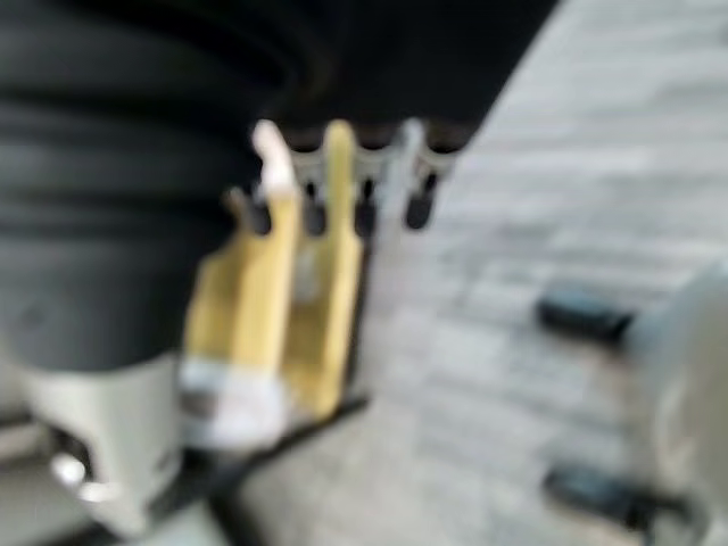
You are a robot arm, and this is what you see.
Prompt: between the spot at (x=320, y=518) and the spot at (x=520, y=47) which is further from camera
(A) the spot at (x=520, y=47) (B) the spot at (x=320, y=518)
Response: (B)

Prompt: What's the distance from my viewpoint to the spot at (x=112, y=414)?
(A) 78 mm (B) 262 mm (C) 143 mm
Response: (C)

Prompt: Need depth of the spot at (x=320, y=225) from the camera.
(A) 81 mm (B) 156 mm (C) 302 mm
Response: (B)

Prompt: What's the distance to the spot at (x=448, y=234) from the camera position?
(A) 930 mm (B) 1345 mm (C) 1946 mm (D) 643 mm
Response: (D)

Prompt: Estimate the true distance between the spot at (x=320, y=518) and the spot at (x=97, y=415).
(A) 422 mm (B) 244 mm (C) 729 mm
Response: (C)

Prompt: Which is the more distant of the spot at (x=287, y=127) and the spot at (x=97, y=415)?
(A) the spot at (x=287, y=127) (B) the spot at (x=97, y=415)
Response: (B)

Prompt: What's the distance between the spot at (x=112, y=414) and the spot at (x=448, y=234)?
(A) 377 mm (B) 1446 mm (C) 590 mm (D) 924 mm
Response: (C)

